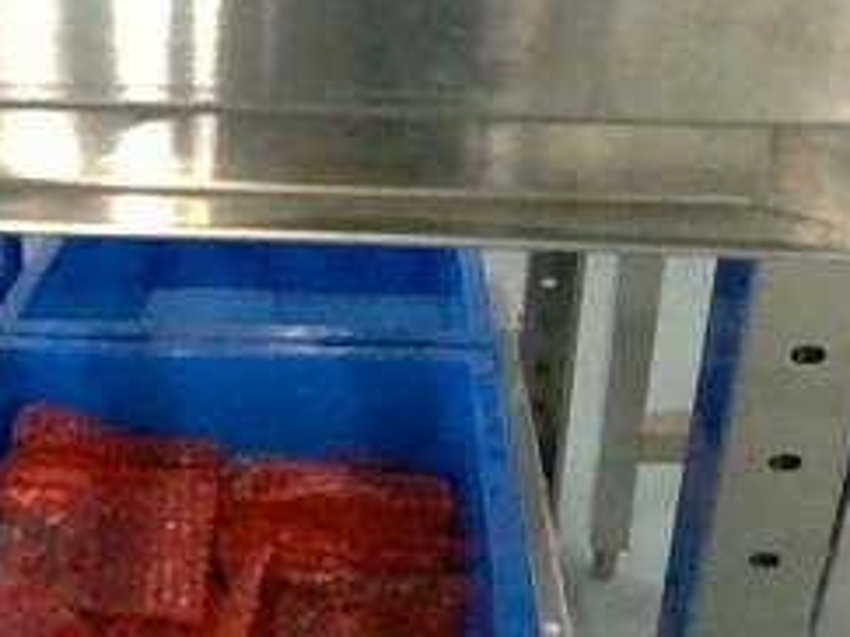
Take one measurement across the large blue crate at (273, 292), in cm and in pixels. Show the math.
Physical size ~ 34.5 cm
Edges: (20, 286), (488, 298)
Apparent size = sqrt((488 - 20)**2 + (298 - 286)**2) = 468 px
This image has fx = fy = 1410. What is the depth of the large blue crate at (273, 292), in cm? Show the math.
Depth = focal length * physical size / apparent size = 1410 * 34.5 / 468 = 103.9 cm
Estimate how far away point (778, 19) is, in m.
0.29
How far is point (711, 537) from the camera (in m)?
0.56
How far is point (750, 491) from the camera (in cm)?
54.7
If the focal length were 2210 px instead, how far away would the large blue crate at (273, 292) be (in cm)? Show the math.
Depth = focal length * physical size / apparent size = 2210 * 34.5 / 468 = 162.9 cm
